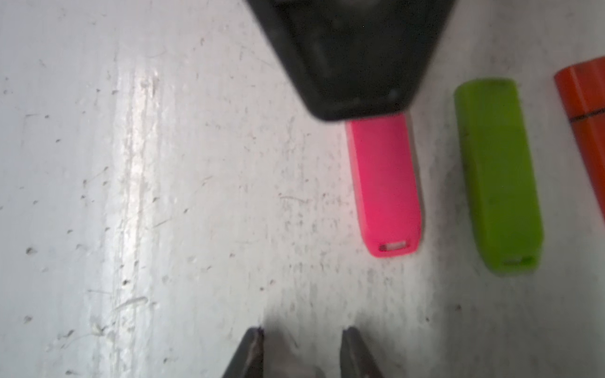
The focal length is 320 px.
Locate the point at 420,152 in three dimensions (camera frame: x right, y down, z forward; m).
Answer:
(0.041, -0.012, 0.109)

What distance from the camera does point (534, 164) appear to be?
0.362 ft

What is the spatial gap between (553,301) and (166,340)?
0.13 meters

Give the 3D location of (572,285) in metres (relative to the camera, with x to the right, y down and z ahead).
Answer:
(0.090, 0.029, 0.109)

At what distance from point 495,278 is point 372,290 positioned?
0.04m

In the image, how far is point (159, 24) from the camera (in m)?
0.11

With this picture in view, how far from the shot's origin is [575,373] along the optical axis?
10.7 centimetres

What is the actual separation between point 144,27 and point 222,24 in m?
0.03

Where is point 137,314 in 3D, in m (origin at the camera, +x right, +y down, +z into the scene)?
(-0.052, 0.036, 0.103)

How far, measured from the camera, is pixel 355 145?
0.10 m

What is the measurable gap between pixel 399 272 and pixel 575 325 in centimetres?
6.0

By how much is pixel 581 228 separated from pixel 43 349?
7.04 inches

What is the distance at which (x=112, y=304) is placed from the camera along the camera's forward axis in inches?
4.04

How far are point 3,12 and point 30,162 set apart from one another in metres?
0.05

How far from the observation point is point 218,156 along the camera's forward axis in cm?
10.6

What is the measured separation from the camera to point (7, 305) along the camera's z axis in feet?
0.33

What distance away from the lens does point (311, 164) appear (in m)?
0.11

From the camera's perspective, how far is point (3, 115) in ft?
0.34
